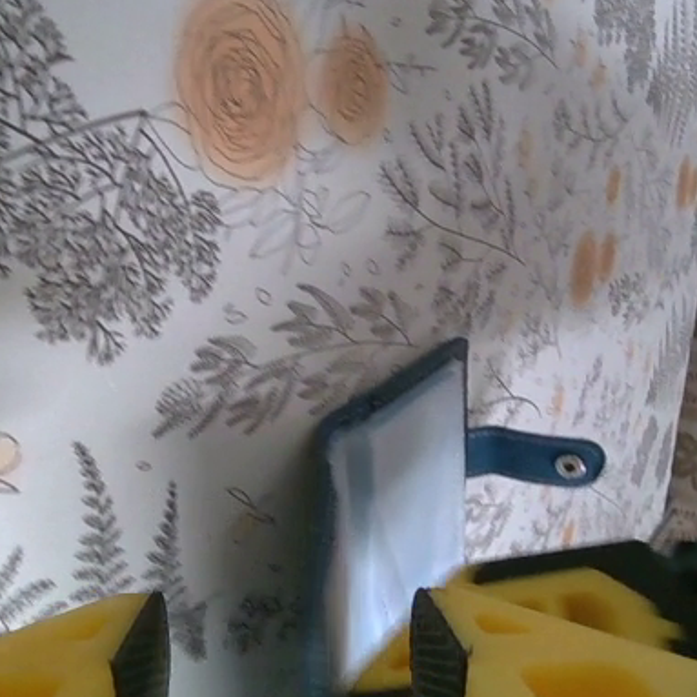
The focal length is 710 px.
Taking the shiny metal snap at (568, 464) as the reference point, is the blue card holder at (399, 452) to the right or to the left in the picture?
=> Left
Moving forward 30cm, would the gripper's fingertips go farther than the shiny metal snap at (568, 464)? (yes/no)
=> Yes
